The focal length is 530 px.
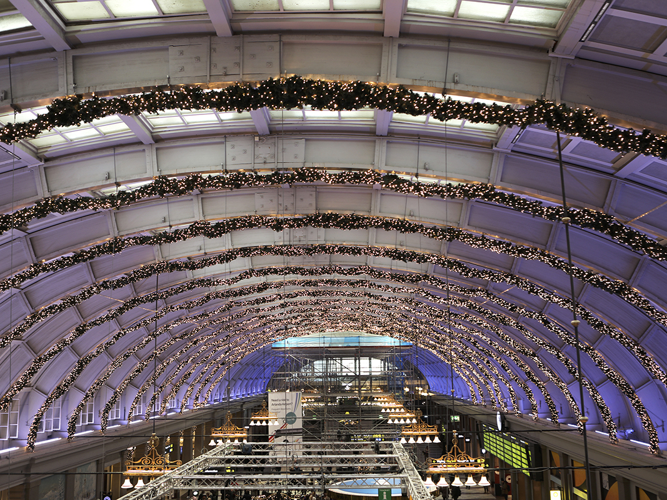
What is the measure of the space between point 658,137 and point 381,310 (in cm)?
2640

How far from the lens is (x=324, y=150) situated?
12711mm

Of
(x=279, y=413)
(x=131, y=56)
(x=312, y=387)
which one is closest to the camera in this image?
(x=131, y=56)

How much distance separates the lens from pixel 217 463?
20519mm

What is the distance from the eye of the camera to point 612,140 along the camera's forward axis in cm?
856

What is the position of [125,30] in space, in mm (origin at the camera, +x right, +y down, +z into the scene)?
(-3389, -3588, 8690)

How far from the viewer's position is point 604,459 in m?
22.0

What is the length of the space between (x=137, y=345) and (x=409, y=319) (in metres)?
16.2

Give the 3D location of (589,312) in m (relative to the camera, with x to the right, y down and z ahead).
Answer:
(8.67, 2.11, 18.03)

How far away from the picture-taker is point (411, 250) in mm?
18498

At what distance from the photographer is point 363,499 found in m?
33.1

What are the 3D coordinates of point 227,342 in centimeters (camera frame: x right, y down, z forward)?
(-768, 670, 3866)

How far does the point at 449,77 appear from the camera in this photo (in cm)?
872

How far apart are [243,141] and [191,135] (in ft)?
4.05

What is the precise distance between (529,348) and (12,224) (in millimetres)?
23556

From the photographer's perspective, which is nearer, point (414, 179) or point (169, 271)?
point (414, 179)

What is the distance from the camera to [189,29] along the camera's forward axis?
8.66 m

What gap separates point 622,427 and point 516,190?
17729 mm

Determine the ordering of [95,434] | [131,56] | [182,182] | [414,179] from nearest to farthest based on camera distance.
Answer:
[131,56], [182,182], [414,179], [95,434]

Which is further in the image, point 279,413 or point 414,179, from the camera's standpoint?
point 279,413

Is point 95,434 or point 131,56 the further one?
point 95,434

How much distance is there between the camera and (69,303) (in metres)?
18.8

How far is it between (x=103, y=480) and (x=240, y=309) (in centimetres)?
1270
